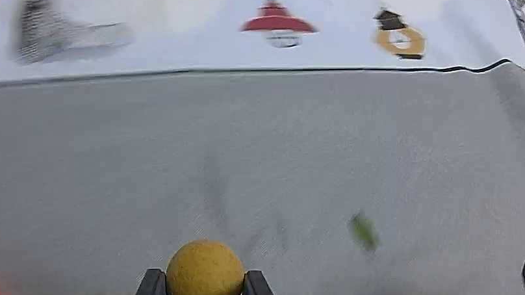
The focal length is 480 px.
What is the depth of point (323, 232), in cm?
34.2
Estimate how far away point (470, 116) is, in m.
0.431
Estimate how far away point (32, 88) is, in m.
0.412
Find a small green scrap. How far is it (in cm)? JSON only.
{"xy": [362, 230], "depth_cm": 34.6}
